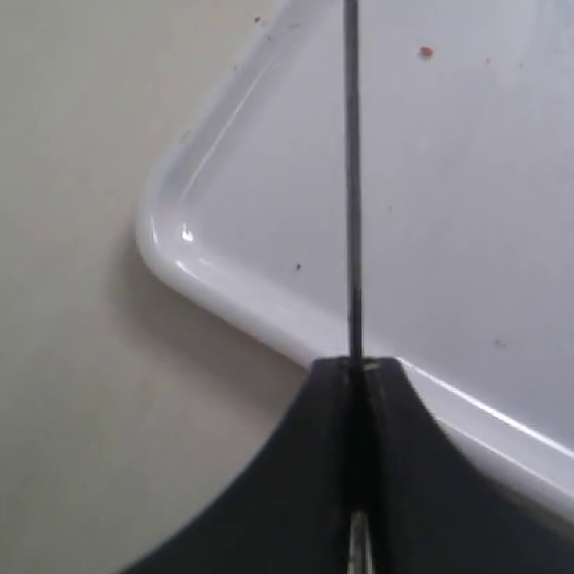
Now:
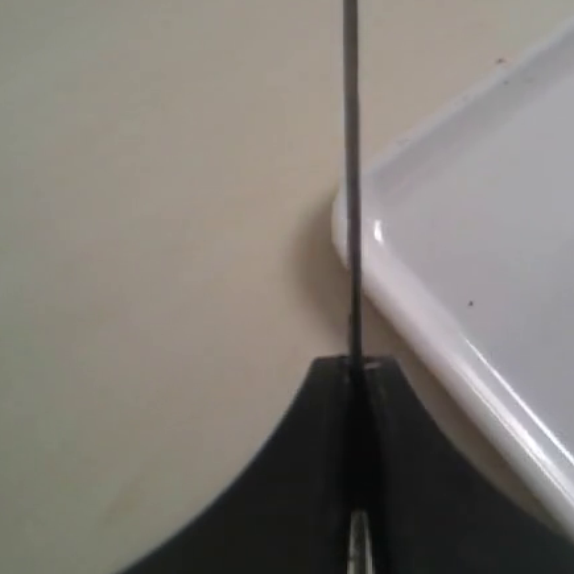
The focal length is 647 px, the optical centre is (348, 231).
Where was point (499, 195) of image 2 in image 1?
[295, 151]
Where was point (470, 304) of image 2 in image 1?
[297, 267]
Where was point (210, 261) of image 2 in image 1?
[31, 329]
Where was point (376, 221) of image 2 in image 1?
[182, 223]
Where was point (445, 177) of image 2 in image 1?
[238, 154]
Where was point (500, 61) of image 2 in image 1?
[257, 19]
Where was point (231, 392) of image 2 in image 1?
[90, 449]
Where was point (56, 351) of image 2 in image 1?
out of view
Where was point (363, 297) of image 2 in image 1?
[190, 305]
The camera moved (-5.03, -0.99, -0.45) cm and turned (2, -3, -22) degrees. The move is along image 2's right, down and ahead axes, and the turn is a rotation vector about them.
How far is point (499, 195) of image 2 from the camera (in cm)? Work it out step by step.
Same point in image 1: (295, 151)
Lens distortion: small
Corrected for the turn = (295, 151) rotated by (-2, 3, 22) degrees = (358, 166)
Parallax in x = 358 - 499 = -141 px
Pixels from centre = 358 - 348 = 10 px
Depth = (focal length * move right - pixels from centre * move ahead) / parallax = (647 * (-5.03) - 10 * (-0.45)) / (-141) = (-3254.41 - (-4.5)) / (-141) = -3249.91 / (-141) = 23.0 cm
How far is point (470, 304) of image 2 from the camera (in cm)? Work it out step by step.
Same point in image 1: (297, 267)
Lens distortion: small
Corrected for the turn = (297, 267) rotated by (-2, 3, 22) degrees = (316, 274)
Parallax in x = 316 - 470 = -154 px
Pixels from centre = 316 - 348 = -32 px
Depth = (focal length * move right - pixels from centre * move ahead) / parallax = (647 * (-5.03) - (-32) * (-0.45)) / (-154) = (-3254.41 - 14.4) / (-154) = -3268.81 / (-154) = 21.2 cm
